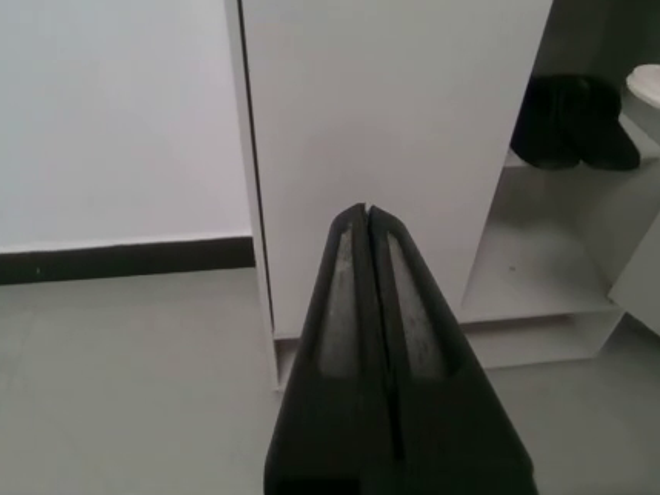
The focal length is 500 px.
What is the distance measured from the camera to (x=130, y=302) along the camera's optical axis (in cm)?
95.9

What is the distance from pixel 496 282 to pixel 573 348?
0.722ft

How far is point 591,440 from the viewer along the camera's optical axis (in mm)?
819

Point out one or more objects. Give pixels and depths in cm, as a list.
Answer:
- floor (65, 394): 83.2 cm

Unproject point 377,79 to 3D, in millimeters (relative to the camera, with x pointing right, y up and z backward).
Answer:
(48, 168, -497)

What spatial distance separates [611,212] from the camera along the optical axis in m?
0.812

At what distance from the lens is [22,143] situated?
79.2cm

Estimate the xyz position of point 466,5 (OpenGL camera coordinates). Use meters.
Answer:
(0.125, 0.221, -0.453)

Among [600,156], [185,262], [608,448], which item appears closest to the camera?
[600,156]

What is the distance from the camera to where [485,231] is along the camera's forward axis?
0.907 metres

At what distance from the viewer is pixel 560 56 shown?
2.655 ft

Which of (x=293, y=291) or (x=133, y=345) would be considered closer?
(x=293, y=291)

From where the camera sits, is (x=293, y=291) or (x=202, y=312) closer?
(x=293, y=291)

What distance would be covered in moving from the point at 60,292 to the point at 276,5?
0.782 meters

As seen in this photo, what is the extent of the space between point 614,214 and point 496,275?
210 millimetres

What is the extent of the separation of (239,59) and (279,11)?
5.6 centimetres

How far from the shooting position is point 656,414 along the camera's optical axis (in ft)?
2.828

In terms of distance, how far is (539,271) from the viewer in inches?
33.62
